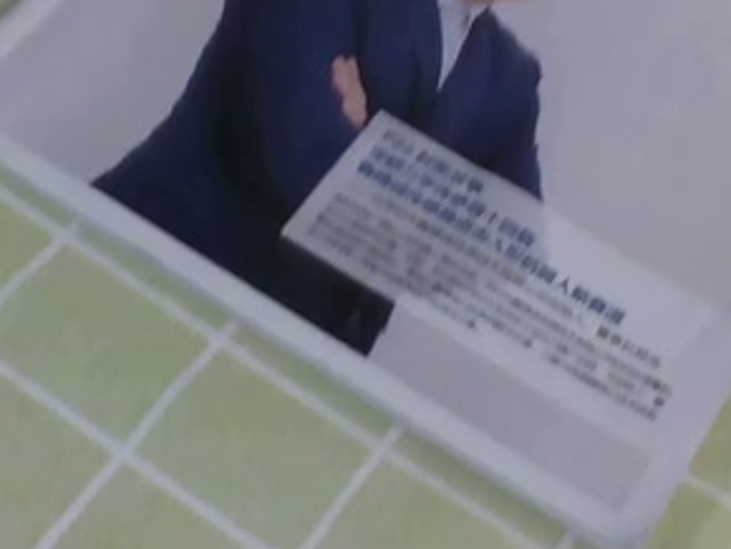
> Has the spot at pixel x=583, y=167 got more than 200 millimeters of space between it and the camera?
Yes
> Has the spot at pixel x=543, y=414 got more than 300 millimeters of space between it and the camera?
Yes
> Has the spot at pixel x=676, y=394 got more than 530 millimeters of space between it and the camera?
No
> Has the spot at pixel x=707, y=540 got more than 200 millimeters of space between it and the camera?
Yes
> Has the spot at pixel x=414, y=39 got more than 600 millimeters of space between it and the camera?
No
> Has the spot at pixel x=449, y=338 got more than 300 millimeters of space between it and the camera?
Yes
